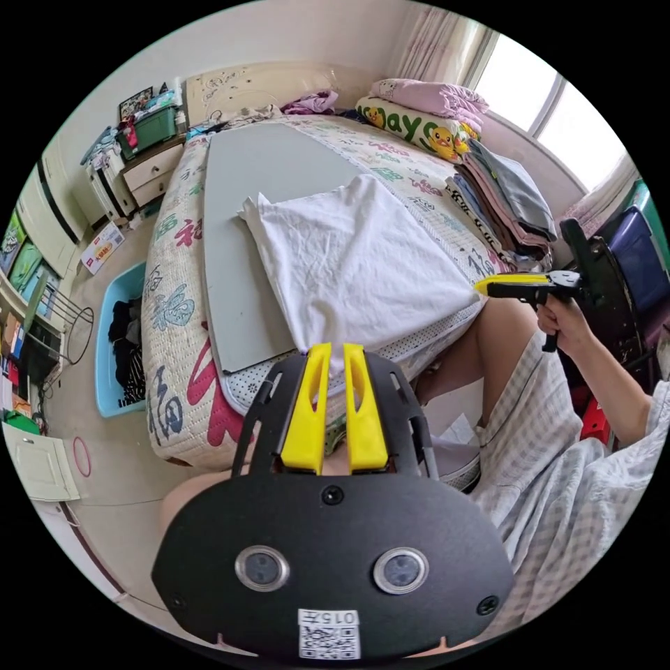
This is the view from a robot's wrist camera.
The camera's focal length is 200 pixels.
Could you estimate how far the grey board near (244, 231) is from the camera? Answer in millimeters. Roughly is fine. 290 mm.
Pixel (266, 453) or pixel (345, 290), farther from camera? Pixel (345, 290).
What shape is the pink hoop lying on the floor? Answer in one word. Round
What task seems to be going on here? Someone is using hand-held grippers to fold a white garment on a bed.
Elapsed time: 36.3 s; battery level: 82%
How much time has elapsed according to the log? 36.3 s
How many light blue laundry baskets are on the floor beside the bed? One
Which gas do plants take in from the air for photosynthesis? Carbon dioxide
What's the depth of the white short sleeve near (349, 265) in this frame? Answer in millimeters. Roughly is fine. 253 mm.
